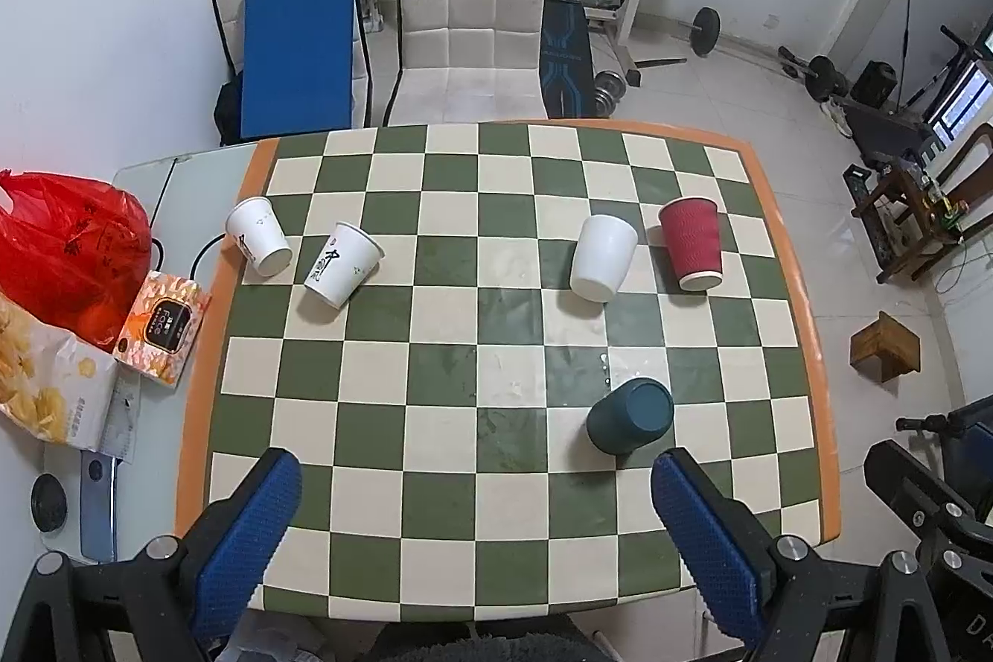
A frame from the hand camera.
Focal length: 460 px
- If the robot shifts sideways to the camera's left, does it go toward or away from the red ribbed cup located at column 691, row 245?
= away from
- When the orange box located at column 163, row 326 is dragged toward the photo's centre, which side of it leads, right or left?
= right
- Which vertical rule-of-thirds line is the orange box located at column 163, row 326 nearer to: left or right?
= left
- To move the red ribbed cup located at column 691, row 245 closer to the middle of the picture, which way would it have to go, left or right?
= left
